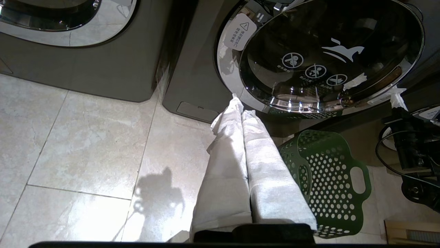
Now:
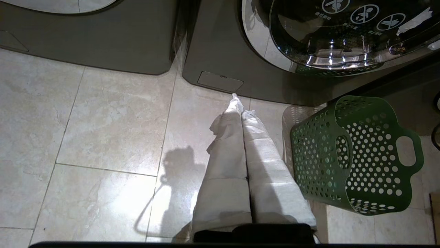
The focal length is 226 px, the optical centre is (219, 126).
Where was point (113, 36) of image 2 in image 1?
[100, 66]
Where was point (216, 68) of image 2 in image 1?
[194, 100]
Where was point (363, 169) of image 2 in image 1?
[325, 196]
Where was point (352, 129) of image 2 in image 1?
[315, 159]
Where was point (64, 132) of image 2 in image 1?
[40, 153]
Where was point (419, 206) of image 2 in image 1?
[375, 231]
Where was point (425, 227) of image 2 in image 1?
out of view
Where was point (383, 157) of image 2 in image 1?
[340, 185]
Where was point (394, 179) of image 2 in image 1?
[349, 205]
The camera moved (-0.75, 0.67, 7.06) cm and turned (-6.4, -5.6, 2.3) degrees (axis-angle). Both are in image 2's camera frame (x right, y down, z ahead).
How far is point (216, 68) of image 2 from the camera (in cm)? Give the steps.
Same point in image 1: (194, 100)
Lens distortion: small
Corrected for the turn = (194, 100) rotated by (6.4, 5.6, -2.3) degrees = (214, 75)
Disparity in y = 75 − 68 = 7 px, too small to triangulate
Estimated depth ≈ 79.1 cm
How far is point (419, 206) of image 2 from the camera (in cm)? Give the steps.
Same point in image 1: (375, 231)
Lens distortion: small
Corrected for the turn = (375, 231) rotated by (6.4, 5.6, -2.3) degrees = (406, 201)
Disparity in x = 406 − 419 = -13 px
Pixels from centre = 406 − 219 = 187 px
Depth = (focal length × move right − pixels from centre × move ahead) / disparity = (226 × (-0.75) − 187 × 7.06) / (-13) = (-169.5 − 1320.22) / (-13) = -1489.72 / (-13) = 114.6 cm
